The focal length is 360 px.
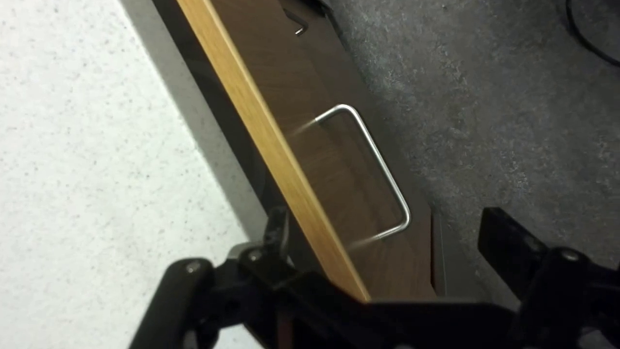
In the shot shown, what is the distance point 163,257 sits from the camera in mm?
202

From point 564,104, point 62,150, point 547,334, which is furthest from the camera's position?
point 564,104

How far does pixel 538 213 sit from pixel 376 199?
788mm

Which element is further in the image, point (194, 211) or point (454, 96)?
point (454, 96)

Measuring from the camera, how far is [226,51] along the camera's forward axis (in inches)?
8.04

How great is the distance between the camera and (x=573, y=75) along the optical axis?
2.683ft

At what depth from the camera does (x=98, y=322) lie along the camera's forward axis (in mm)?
230

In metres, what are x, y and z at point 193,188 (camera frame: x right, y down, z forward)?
(-0.061, 0.007, 0.186)

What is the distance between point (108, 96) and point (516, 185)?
3.095 ft

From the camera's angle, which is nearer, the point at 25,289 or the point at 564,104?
the point at 25,289

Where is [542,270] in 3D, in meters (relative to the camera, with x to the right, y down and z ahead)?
(0.065, 0.027, 0.100)

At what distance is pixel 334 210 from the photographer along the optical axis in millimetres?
218

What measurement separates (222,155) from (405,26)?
85.6cm

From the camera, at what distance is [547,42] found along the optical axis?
821 mm

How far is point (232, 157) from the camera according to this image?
0.664ft

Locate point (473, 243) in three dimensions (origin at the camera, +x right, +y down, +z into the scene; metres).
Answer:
(0.438, 0.185, 0.950)

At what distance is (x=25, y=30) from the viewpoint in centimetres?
19.9

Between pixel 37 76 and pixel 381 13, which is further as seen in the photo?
pixel 381 13

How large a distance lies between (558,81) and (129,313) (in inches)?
38.14

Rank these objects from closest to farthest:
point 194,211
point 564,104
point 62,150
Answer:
1. point 194,211
2. point 62,150
3. point 564,104

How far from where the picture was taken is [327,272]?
0.206m

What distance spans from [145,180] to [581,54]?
3.190 ft

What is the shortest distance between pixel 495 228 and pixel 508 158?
33.73 inches
